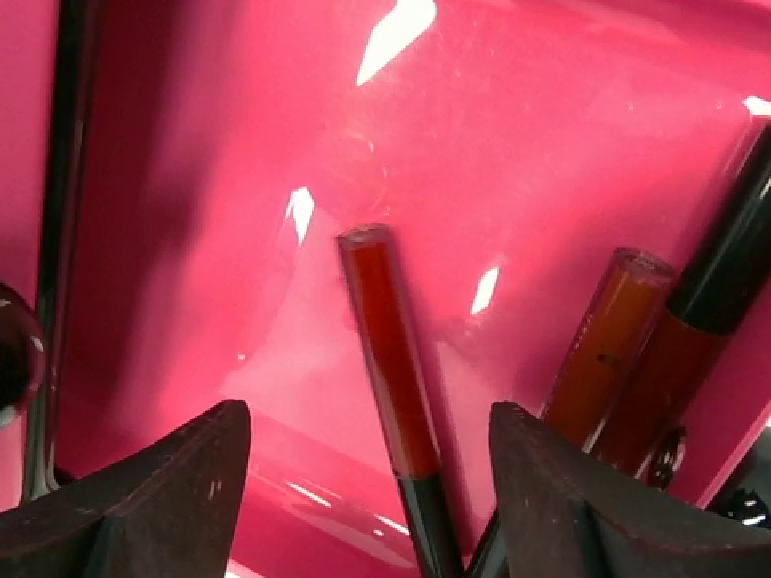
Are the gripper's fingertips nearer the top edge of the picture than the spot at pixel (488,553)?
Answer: Yes.
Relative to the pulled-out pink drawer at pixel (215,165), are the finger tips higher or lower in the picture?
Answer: Lower.
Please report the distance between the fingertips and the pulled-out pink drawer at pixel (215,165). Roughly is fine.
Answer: ~8 centimetres.
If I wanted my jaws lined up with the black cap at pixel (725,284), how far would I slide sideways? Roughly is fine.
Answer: 8 centimetres to the right.
